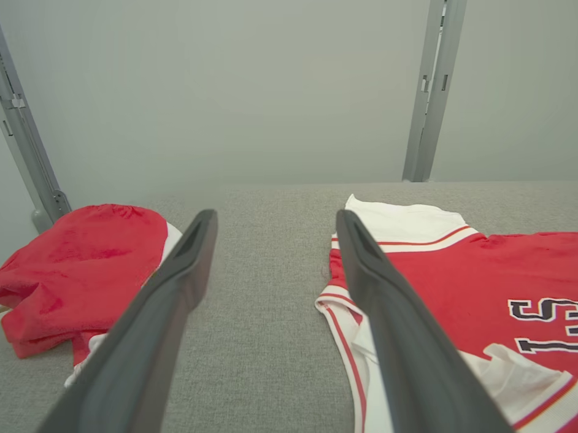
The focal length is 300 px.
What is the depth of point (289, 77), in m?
0.694
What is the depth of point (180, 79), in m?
0.707
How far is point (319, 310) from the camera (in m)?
0.257
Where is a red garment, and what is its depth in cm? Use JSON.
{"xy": [68, 281], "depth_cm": 25.9}
